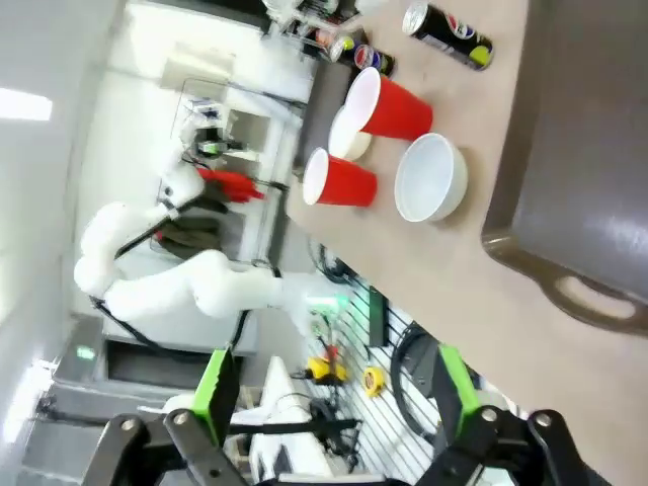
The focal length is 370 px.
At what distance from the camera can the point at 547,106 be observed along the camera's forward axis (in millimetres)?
313

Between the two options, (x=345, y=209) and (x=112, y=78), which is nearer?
(x=345, y=209)

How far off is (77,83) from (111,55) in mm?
745

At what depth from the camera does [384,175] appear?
621mm

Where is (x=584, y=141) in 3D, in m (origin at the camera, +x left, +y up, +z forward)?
(-0.243, 0.102, 0.271)

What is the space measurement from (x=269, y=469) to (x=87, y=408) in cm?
304.2

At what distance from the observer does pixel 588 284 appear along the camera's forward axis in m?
0.257

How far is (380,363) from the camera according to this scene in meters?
0.794

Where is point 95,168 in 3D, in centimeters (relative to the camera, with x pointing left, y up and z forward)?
(272.5, 97.2, 369.6)

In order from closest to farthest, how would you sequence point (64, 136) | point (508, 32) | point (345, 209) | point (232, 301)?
point (508, 32)
point (345, 209)
point (232, 301)
point (64, 136)

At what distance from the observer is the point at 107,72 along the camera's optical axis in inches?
133.58

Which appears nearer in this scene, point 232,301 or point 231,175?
point 232,301

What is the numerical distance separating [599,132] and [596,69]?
6.9 cm

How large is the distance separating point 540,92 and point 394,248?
1.034 ft

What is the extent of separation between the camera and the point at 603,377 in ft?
0.735

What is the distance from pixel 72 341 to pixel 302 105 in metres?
4.197

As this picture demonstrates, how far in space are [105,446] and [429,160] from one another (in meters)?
0.462

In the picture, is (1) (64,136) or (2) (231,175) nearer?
(1) (64,136)

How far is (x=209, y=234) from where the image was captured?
425.6cm

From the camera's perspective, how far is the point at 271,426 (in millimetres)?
623

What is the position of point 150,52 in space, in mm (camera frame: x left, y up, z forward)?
(2032, 2308, 3496)

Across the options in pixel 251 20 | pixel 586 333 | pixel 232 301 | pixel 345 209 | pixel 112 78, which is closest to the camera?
pixel 586 333

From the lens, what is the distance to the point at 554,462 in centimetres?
7.5
